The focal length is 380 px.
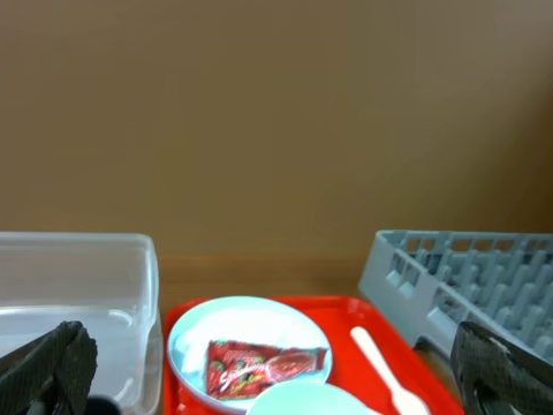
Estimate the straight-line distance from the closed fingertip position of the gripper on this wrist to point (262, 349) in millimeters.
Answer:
318

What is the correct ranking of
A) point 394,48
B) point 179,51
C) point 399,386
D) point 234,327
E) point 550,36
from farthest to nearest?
point 550,36, point 394,48, point 179,51, point 234,327, point 399,386

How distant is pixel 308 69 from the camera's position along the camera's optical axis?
1.993ft

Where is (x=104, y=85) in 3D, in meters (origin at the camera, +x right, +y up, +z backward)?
(-0.245, 0.173, -0.528)

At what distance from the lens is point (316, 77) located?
616 millimetres

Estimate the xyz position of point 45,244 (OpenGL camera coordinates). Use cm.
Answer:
(-26.1, -4.2, -41.9)

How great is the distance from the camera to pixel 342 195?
2.331ft

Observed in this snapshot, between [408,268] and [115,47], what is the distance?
51.3 cm

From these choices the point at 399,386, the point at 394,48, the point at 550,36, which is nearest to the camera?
the point at 399,386

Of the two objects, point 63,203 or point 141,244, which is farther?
point 63,203

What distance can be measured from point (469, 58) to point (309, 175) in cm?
37.0

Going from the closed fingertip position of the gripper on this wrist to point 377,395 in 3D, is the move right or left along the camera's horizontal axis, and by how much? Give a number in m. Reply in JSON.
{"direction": "right", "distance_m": 0.112}

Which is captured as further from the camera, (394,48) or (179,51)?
(394,48)

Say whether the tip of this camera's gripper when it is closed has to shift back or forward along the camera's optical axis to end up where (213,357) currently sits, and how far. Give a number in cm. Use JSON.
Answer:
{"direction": "forward", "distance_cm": 27.3}

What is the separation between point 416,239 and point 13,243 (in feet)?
1.92

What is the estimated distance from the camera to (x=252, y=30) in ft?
1.84

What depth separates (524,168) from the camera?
32.65 inches

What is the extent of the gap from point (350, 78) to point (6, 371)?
644mm

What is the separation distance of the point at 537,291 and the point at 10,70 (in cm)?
86.2

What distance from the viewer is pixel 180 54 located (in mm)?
544

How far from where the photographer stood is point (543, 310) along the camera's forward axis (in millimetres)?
560

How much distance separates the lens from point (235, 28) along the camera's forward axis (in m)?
0.55

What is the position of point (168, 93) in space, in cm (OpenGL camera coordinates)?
(-16.1, 17.0, -55.7)

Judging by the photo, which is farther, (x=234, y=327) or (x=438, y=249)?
(x=438, y=249)

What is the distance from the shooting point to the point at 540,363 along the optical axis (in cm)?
6.9

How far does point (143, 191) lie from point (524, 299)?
640mm

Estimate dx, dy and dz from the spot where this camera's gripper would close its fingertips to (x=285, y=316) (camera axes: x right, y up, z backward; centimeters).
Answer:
(1.3, -11.1, -40.3)
